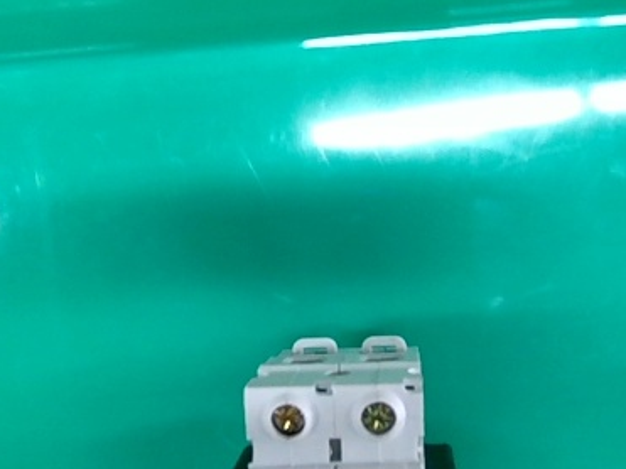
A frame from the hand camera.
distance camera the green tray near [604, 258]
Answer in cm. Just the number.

17.5

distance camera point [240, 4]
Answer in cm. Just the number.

16.9

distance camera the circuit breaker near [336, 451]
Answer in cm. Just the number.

13.0

